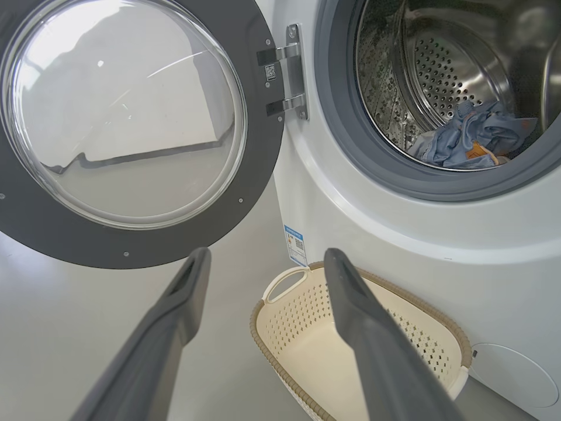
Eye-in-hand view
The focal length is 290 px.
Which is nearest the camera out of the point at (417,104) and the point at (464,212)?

That would be the point at (464,212).

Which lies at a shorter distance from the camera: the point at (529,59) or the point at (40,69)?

The point at (40,69) is nearer.

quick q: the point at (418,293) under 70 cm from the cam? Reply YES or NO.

YES

